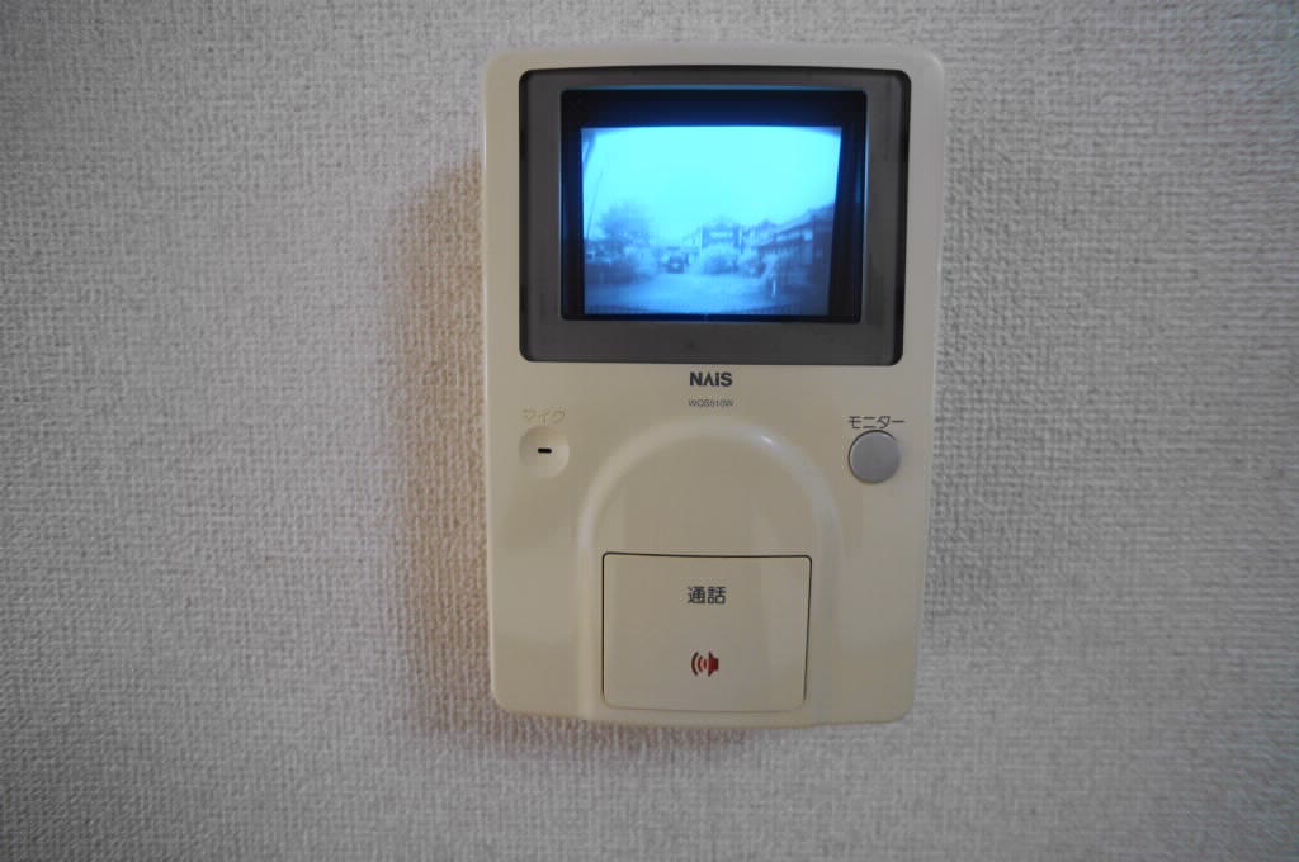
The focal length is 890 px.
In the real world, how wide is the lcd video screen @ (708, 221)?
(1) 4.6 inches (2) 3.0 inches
(2) 3.0 inches
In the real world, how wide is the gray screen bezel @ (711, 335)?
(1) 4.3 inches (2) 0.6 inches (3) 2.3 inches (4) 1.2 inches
(1) 4.3 inches
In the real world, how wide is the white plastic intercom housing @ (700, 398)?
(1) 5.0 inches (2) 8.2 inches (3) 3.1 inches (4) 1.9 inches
(1) 5.0 inches
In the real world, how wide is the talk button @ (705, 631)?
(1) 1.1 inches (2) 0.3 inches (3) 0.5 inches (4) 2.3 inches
(4) 2.3 inches
